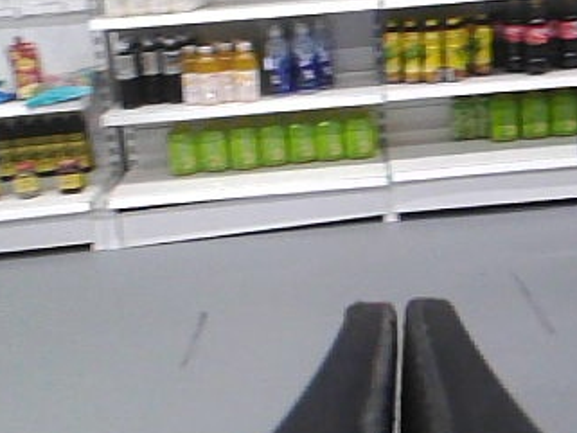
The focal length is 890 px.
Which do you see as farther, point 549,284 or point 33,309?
point 33,309

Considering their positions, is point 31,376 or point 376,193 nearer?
point 31,376

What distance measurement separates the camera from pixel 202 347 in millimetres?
2205

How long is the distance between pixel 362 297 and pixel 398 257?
0.893ft

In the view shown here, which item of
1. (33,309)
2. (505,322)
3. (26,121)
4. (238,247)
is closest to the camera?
(505,322)

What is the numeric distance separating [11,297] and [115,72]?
757mm

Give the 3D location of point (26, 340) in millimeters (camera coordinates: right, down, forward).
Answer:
(-646, 304, 2358)

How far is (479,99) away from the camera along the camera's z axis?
2.984 meters

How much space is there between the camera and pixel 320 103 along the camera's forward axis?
9.109 feet

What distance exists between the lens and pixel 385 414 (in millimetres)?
89

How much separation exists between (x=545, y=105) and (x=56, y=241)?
1633mm

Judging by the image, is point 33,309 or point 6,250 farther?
point 6,250

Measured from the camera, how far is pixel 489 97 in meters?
2.936

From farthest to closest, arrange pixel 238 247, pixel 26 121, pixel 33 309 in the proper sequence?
pixel 26 121
pixel 238 247
pixel 33 309

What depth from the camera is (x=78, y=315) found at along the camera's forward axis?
2462mm

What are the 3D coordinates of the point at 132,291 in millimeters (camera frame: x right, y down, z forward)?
(-427, 205, 2560)

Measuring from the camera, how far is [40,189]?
9.810 ft

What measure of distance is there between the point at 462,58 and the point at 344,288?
0.890m

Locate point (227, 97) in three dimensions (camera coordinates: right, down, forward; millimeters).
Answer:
(-192, -372, 2803)

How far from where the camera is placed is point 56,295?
2606mm

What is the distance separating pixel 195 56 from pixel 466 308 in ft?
3.846

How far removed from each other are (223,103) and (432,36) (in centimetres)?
68.9

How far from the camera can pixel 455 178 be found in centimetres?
277.8
